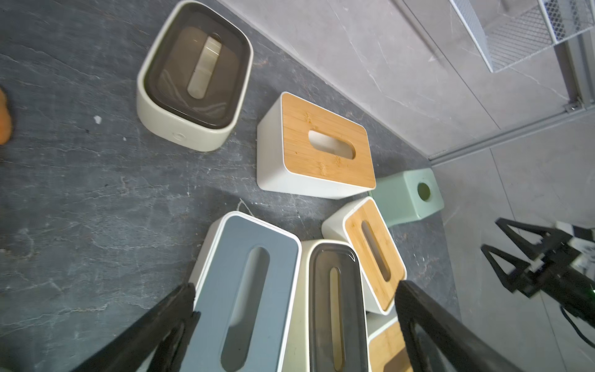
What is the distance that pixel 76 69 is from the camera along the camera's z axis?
0.258 meters

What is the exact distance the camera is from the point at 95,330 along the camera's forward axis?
0.208m

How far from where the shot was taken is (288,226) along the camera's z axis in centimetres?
37.5

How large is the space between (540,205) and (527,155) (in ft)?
0.518

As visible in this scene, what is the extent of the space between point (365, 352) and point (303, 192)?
24.6 centimetres

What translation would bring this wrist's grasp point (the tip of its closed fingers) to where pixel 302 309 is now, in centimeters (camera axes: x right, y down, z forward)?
(0.7, 11.2, 17.9)

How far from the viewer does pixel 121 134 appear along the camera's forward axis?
267mm

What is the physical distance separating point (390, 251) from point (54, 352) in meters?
0.478

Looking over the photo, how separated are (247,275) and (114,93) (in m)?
0.282

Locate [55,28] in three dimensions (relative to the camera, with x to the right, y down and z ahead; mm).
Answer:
(-300, -173, 258)

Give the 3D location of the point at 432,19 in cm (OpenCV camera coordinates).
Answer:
(29.8, -32.7, 45.9)

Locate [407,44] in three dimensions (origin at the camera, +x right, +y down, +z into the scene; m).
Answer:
(0.268, -0.305, 0.508)

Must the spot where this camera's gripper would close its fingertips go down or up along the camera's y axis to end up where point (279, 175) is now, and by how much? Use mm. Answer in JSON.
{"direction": "up", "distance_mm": 54}

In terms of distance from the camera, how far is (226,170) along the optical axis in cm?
33.7

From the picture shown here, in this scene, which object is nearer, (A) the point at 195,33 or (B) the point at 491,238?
(A) the point at 195,33

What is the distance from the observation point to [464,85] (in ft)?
1.941

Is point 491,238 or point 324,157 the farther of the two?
point 491,238

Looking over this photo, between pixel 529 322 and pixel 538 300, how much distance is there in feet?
0.207

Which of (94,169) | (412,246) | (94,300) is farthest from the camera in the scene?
(412,246)

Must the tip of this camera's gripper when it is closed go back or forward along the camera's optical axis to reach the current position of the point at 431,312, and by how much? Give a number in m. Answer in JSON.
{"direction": "back", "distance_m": 0.022}

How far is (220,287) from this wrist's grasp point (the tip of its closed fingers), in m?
0.174

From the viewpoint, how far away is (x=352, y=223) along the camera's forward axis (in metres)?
0.386

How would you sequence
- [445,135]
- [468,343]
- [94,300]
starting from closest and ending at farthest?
[468,343] < [94,300] < [445,135]

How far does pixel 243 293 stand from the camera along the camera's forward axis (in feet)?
0.809

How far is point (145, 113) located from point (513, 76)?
0.838 m

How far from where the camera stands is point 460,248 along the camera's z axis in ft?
2.462

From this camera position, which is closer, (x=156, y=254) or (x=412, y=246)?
(x=156, y=254)
